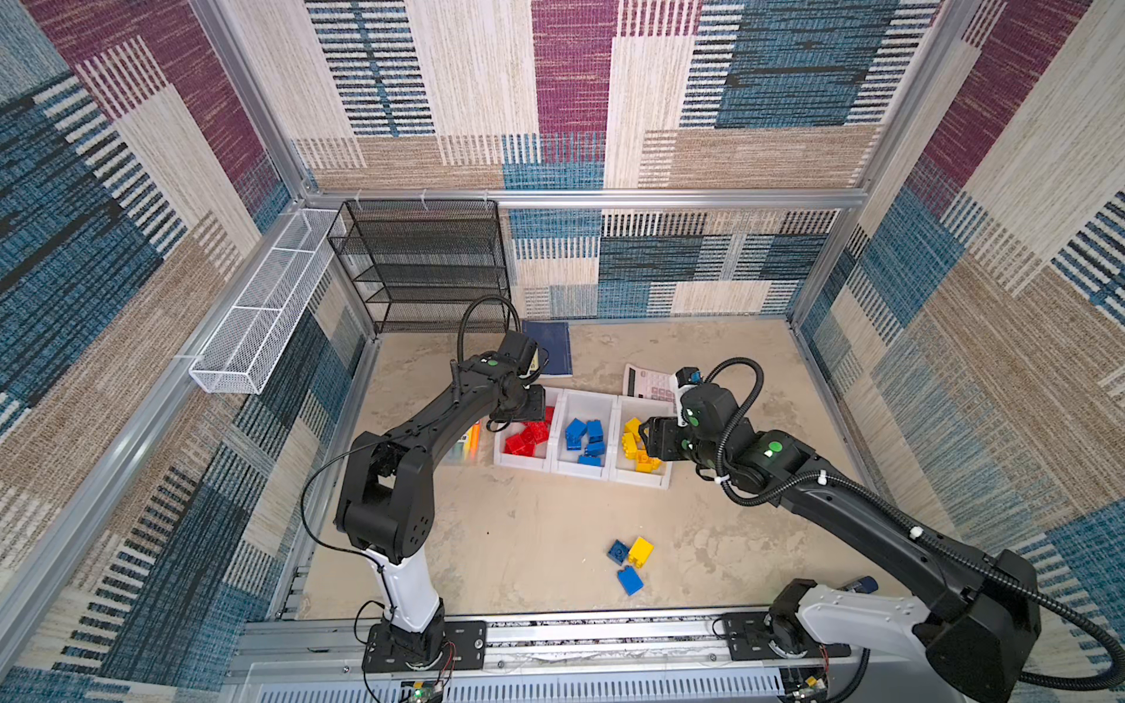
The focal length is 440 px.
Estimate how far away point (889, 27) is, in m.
0.74
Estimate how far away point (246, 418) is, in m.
0.79
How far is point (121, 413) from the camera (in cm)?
56.8
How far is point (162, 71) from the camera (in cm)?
62.9
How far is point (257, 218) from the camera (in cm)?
82.4
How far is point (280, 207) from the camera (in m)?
0.90
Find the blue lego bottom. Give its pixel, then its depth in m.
(629, 579), 0.823 m
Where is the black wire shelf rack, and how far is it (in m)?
(420, 265), 1.112 m
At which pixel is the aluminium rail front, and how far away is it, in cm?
(661, 657), 74.1 cm
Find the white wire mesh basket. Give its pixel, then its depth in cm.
(239, 351), 71.9 cm
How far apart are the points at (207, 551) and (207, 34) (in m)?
0.82
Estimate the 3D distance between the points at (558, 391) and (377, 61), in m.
0.69
